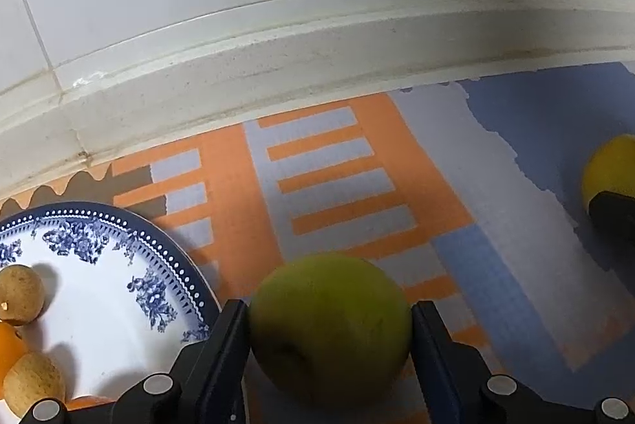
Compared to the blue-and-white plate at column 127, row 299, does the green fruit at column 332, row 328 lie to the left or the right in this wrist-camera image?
right

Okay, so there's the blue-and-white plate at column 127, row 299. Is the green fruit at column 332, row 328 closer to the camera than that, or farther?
closer

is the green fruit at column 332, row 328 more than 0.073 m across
no

